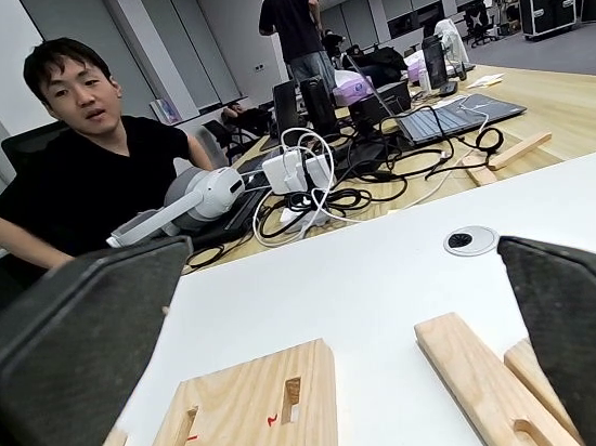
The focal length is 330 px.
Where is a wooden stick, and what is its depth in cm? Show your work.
Position in the image: (520, 432)
Edges: (474, 424), (518, 382)
Span in the image = sqrt((518 - 474)**2 + (424 - 382)**2) = 61 px
Actual span ~ 3.7 cm
Distance = focal length * actual span / span in the image = 330 * 3.7 / 61 = 20.0 cm
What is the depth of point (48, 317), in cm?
5.2
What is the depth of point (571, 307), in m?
0.067
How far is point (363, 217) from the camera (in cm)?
53.2
